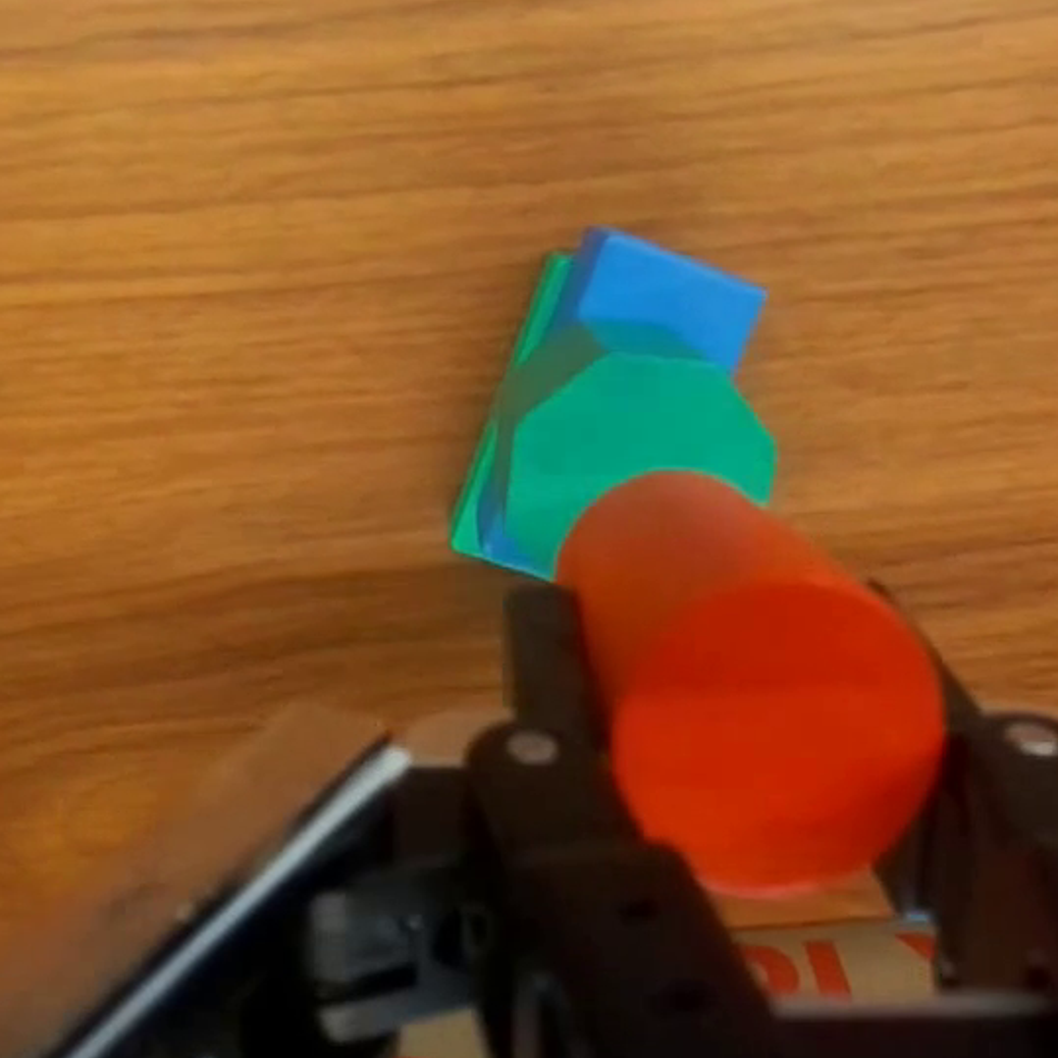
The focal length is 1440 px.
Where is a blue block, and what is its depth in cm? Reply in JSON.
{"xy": [633, 283], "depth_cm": 24.5}
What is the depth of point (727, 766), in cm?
13.5
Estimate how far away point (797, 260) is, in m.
0.277
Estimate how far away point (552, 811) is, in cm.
11.6
